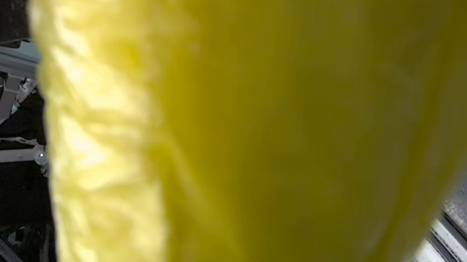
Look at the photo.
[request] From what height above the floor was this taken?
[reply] The lens's height over the floor is 366 millimeters.
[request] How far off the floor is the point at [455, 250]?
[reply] Relative to the floor, the height of the point at [455, 250] is 0 millimeters.
